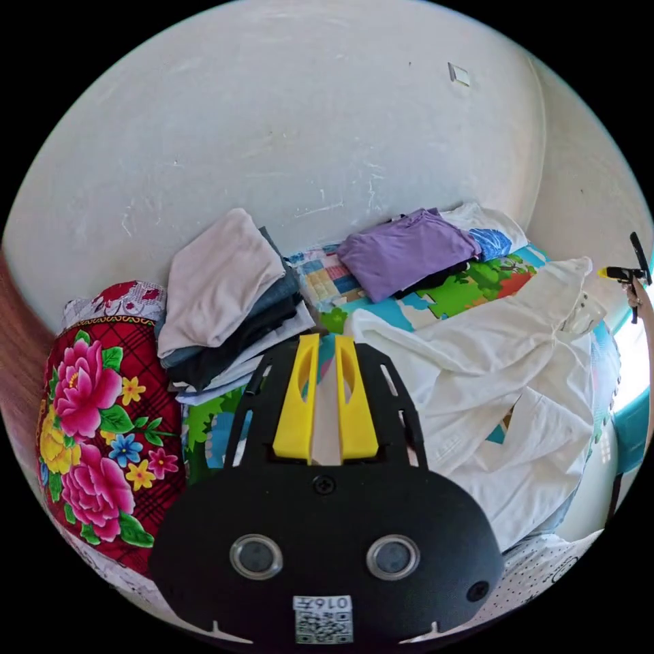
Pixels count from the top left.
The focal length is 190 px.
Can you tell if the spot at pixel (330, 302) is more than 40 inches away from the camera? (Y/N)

N.

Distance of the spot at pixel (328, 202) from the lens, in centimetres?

67.7 centimetres.

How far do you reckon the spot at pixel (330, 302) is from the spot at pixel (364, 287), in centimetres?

12.2 centimetres.

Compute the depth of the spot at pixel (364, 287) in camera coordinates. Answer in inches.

23.6 inches.

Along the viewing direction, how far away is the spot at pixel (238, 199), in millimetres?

543 millimetres.

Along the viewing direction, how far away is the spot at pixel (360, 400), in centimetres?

7.9 centimetres.

